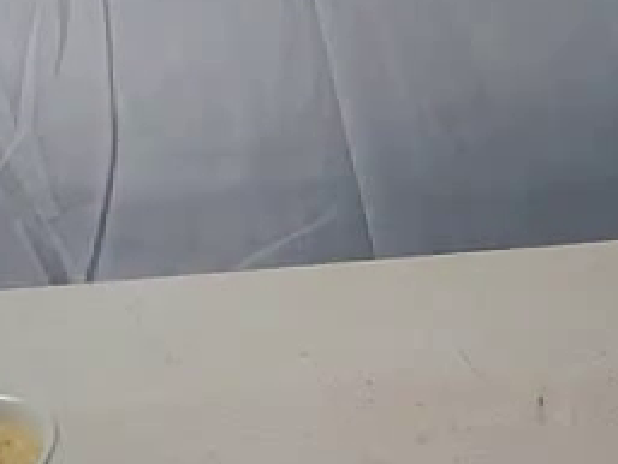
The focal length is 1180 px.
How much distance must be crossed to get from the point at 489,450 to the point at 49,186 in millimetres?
511

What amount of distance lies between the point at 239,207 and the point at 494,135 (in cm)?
20.0

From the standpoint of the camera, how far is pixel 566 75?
772mm

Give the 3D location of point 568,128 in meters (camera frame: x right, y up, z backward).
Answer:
(0.174, 0.070, -0.785)

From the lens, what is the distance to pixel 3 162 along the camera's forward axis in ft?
3.037

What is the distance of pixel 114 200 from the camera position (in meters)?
0.913

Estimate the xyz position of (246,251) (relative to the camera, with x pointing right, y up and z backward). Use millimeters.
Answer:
(-46, -15, -896)

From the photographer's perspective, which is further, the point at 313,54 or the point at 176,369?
the point at 313,54

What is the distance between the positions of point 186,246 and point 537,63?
30.4 cm

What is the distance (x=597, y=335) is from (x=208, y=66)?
14.70 inches

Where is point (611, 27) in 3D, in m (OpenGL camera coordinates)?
(0.194, 0.131, -0.751)

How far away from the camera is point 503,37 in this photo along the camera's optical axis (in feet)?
2.537

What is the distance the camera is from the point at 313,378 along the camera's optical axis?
605 millimetres

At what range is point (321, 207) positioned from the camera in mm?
862

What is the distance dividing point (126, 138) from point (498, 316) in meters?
0.366

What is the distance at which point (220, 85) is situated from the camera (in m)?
0.846

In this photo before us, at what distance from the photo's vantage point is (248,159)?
86.5cm

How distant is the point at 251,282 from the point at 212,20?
20.2cm

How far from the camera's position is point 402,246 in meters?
0.854
